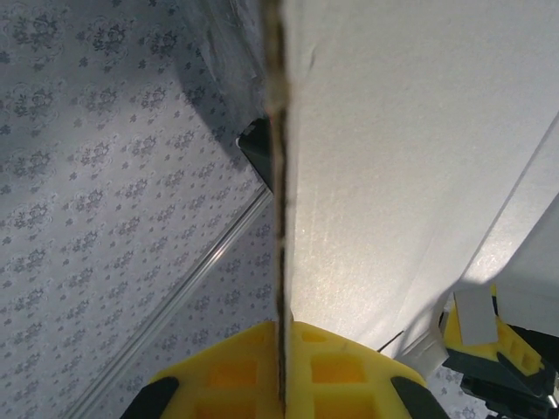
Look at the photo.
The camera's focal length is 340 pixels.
Input: quick q: pixel (x=102, y=258) under 90 cm from the cam? Answer yes or no.
Output: yes
Input: For pixel (x=188, y=111) and pixel (x=83, y=374), which is farther from the camera? Answer in a sentence.
Output: Pixel (x=83, y=374) is the more distant one.
Input: Need to know if pixel (x=57, y=51) is further from the camera than pixel (x=155, y=357). Answer yes or no.
Output: no
Input: Say the depth of pixel (x=362, y=134). Tell me briefly.
Output: Somewhere near 10.6 cm.
Input: Is it more than 40 cm from the camera to pixel (x=256, y=280)? Answer yes or no.
Output: yes
Input: Determine the distance from pixel (x=57, y=51) to pixel (x=362, y=134). Tell me briefly.
Output: Around 46.8 cm, point to point.
